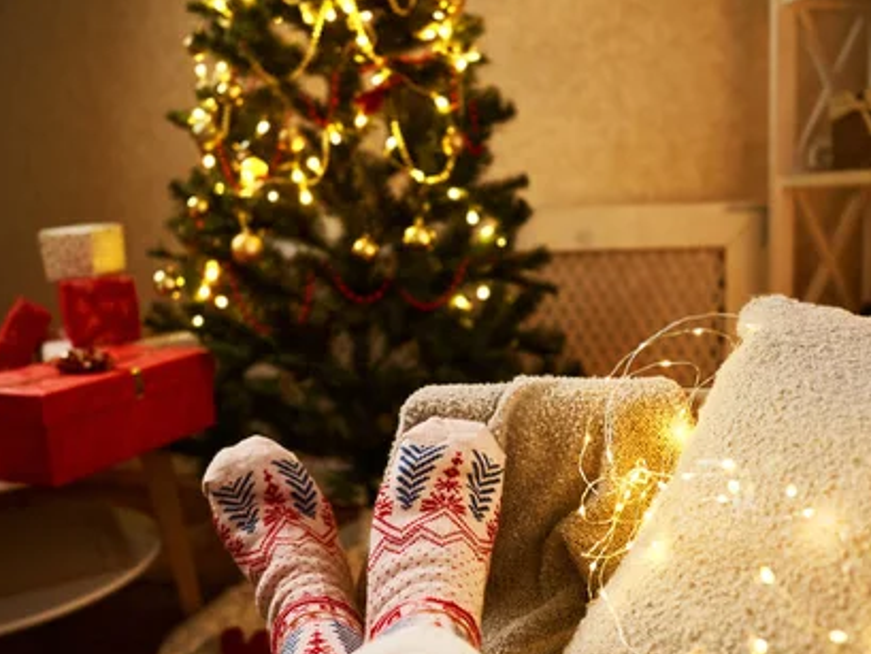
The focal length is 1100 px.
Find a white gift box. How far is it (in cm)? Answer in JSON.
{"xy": [84, 250], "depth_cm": 157.3}
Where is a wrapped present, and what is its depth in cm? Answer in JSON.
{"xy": [77, 414], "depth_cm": 130.6}
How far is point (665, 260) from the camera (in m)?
2.091
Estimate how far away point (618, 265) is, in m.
2.099
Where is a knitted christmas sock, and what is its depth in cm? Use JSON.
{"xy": [286, 552], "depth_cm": 94.9}
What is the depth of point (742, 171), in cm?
214.3
